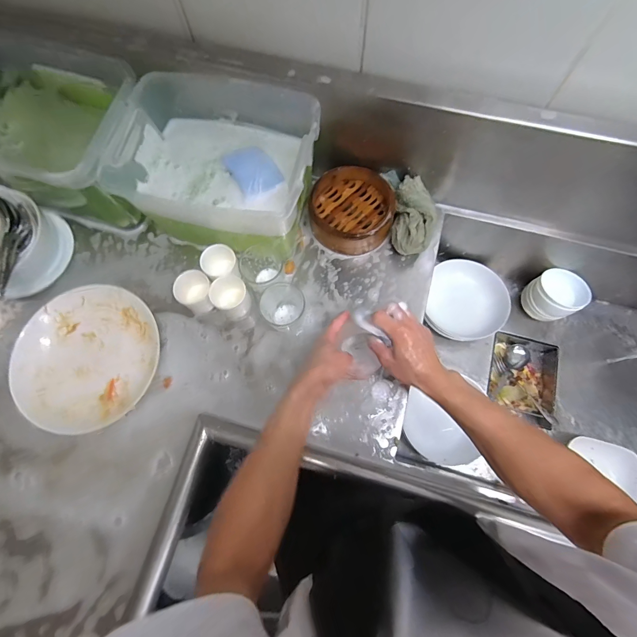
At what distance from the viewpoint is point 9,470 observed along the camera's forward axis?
0.57m

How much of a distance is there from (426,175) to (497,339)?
0.48 m

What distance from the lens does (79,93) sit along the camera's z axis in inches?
24.76

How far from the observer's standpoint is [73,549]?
1.757 ft

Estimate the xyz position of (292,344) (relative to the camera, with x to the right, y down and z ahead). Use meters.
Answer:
(-0.049, 0.049, 0.622)

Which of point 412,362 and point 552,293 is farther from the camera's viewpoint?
point 552,293

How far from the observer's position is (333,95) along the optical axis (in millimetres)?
544

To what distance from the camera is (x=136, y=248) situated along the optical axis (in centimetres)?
69.0

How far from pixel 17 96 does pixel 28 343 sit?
461 millimetres

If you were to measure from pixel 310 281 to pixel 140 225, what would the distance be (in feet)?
1.25

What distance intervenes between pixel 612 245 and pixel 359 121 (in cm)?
57.3

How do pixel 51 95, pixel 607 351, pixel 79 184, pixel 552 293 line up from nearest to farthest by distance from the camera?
pixel 79 184 → pixel 51 95 → pixel 552 293 → pixel 607 351

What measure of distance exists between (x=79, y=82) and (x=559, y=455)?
971mm

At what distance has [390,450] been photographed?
568mm

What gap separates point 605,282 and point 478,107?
55.8 centimetres

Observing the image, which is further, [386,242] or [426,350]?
[386,242]

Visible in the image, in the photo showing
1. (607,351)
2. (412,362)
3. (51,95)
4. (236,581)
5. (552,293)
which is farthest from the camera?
(607,351)

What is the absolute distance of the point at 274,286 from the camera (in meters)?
0.59

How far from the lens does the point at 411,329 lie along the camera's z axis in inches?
18.73

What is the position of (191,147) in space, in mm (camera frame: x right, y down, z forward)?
(-236, -318, 614)

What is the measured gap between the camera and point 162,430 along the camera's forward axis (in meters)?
0.57

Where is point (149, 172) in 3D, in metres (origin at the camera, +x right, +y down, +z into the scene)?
(-0.305, -0.263, 0.594)

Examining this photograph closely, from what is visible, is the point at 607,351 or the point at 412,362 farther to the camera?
the point at 607,351
